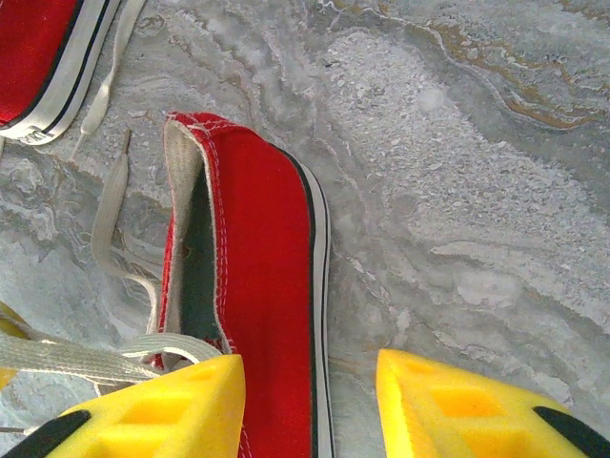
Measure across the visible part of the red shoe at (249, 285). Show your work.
Real size ≈ 6.9 cm
Endpoints: (163, 287), (326, 284)
Size in the image = √((326 - 163)² + (287 - 284)²) = 163 px
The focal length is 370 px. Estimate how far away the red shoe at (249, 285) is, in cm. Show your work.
Depth = focal length × real size / size in the image = 370 × 6.9 / 163 = 15.7 cm
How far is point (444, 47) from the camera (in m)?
0.183
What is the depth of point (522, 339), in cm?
14.9
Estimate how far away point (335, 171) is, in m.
0.189
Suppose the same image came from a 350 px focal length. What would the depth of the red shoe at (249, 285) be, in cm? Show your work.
Depth = focal length × real size / size in the image = 350 × 6.9 / 163 = 14.8 cm
